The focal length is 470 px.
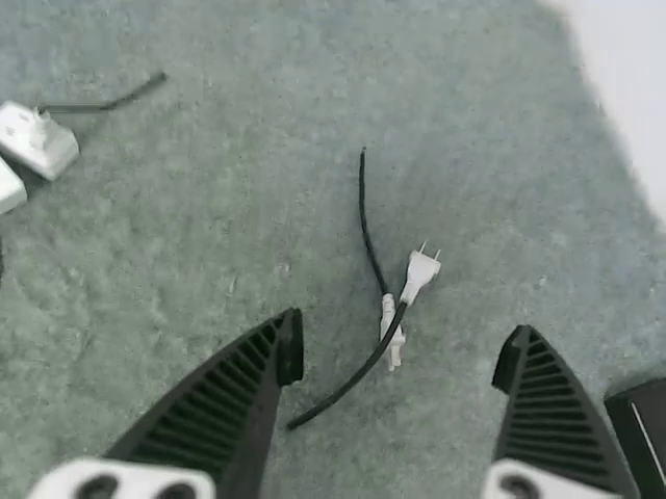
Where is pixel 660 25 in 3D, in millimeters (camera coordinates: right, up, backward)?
(295, 197, -418)

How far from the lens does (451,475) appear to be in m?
0.32

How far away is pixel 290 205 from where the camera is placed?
0.35 m

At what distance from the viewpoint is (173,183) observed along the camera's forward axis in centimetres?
33.9

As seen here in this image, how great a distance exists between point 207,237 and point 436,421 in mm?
206

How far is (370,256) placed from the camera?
358mm

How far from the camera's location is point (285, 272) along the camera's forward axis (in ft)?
1.11

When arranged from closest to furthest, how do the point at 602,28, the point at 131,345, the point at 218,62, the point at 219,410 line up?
1. the point at 219,410
2. the point at 131,345
3. the point at 218,62
4. the point at 602,28

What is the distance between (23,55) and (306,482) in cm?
36.0

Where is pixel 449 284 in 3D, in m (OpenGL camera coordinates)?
(0.093, -0.030, -0.369)

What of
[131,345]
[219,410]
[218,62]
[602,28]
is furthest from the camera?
[602,28]

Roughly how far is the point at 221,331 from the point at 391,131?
21.5cm

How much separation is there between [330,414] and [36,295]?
20.2 centimetres

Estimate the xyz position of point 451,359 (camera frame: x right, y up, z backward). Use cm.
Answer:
(8.9, -8.3, -34.9)

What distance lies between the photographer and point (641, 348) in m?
0.39

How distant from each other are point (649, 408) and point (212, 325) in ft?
1.02

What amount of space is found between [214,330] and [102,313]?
0.07 metres

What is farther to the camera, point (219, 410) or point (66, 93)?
point (66, 93)

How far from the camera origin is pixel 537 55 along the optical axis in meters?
0.47

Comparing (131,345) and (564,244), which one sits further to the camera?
(564,244)

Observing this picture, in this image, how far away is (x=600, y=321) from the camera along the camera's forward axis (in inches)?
15.31

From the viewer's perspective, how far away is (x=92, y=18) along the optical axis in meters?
0.37

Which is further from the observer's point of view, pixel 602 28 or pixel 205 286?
pixel 602 28
